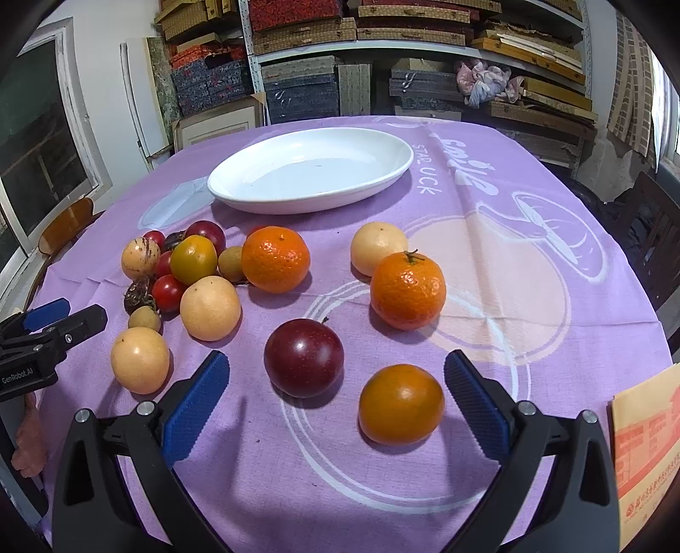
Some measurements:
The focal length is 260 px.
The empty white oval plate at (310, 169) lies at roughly 32.8 cm from the camera.
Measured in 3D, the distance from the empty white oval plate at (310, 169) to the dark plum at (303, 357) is 28.2 cm.
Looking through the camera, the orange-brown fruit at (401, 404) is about 9.6 cm away.
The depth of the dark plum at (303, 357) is 11.6 cm.
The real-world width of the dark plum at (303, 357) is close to 4.0 cm.
